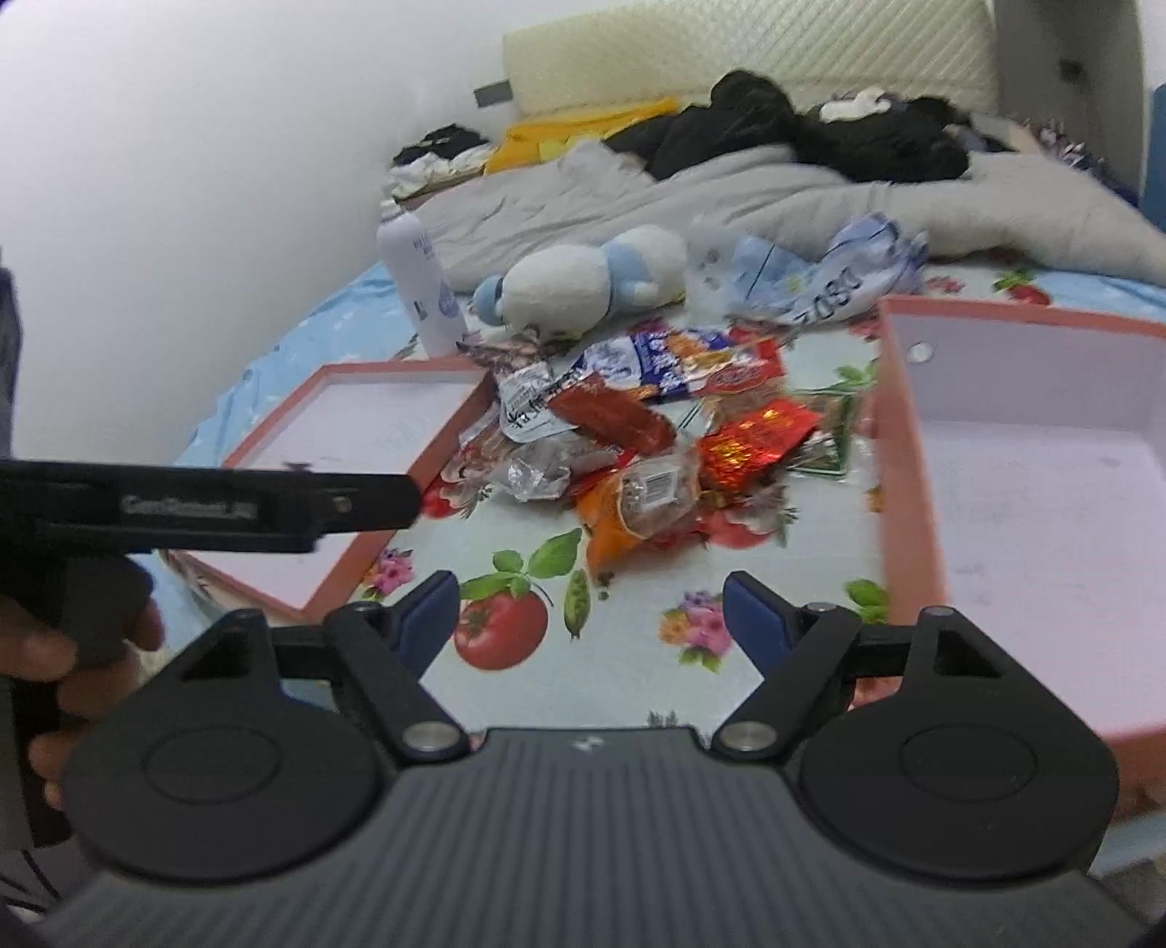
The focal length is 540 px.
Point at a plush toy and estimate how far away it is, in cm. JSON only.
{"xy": [565, 287], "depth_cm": 57.5}
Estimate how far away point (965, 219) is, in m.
0.556
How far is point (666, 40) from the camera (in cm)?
147.7
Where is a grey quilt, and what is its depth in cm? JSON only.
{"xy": [993, 199], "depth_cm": 55.6}
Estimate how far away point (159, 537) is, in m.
0.099
